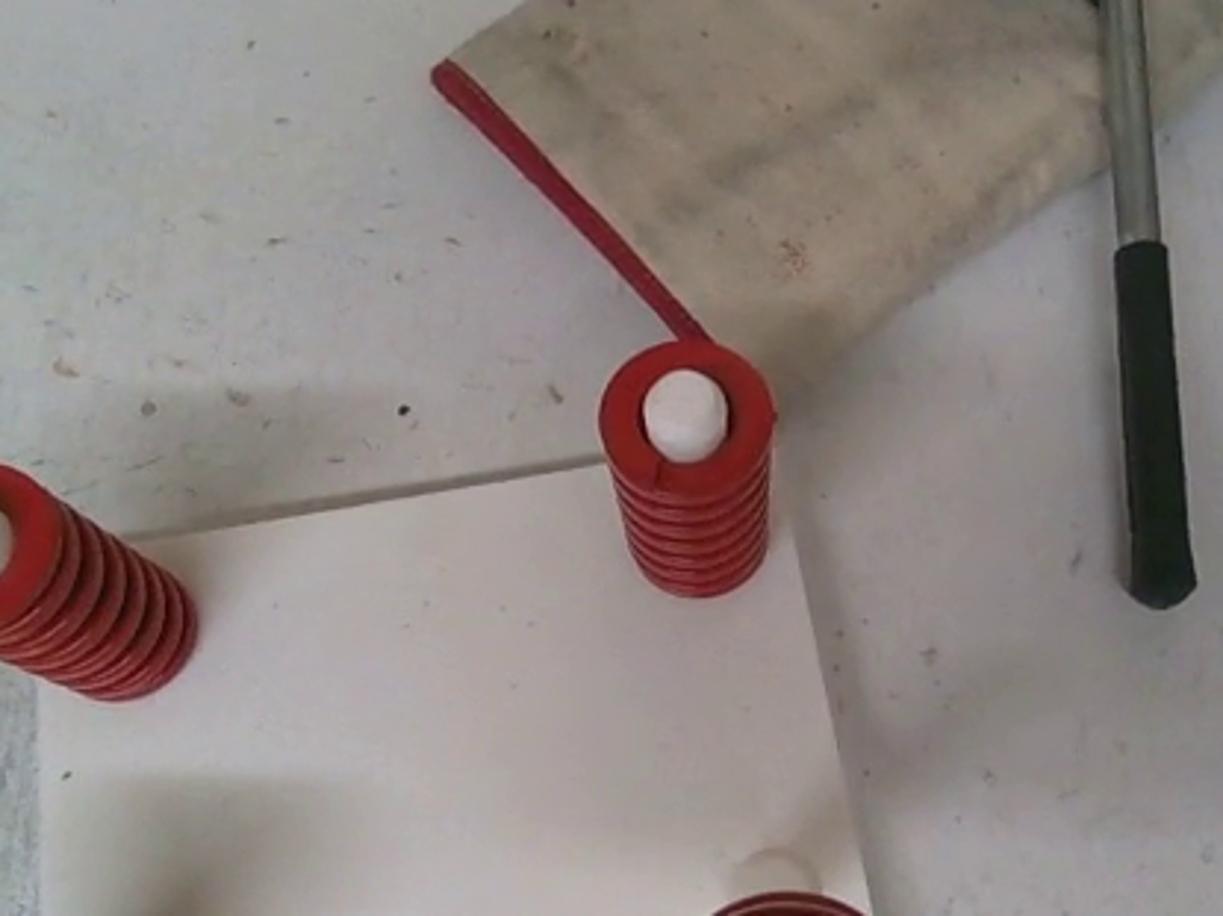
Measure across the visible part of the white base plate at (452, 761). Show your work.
Real size ≈ 15.8 cm
Edge pixels: (41, 861), (828, 727)
Apparent size = √((828 − 41)² + (861 − 727)²) = 798 px
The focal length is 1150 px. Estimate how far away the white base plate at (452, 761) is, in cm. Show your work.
Distance from the camera = focal length × real size / apparent size = 1150 × 15.8 / 798 = 22.8 cm
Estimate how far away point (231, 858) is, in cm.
22.4
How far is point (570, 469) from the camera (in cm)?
26.2
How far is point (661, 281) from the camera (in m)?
0.259
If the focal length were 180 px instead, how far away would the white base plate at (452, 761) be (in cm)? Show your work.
Distance from the camera = focal length × real size / apparent size = 180 × 15.8 / 798 = 3.6 cm
